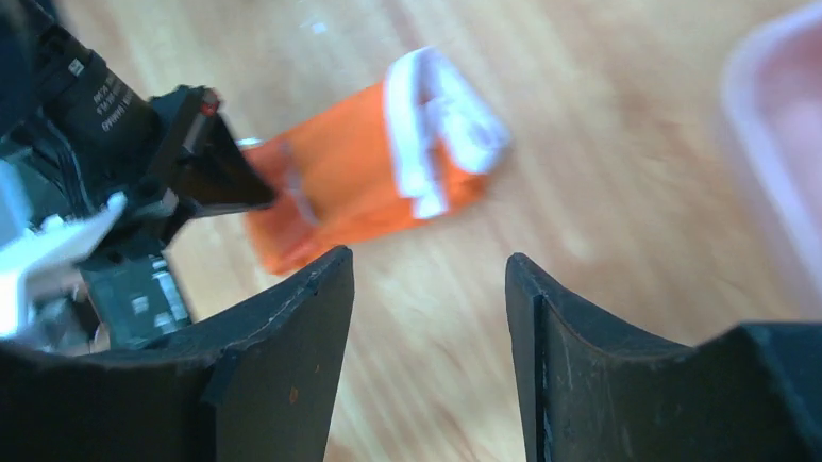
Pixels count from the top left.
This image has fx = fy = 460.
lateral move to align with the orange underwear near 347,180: 6 cm left.
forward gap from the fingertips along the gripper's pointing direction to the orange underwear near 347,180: 13 cm.
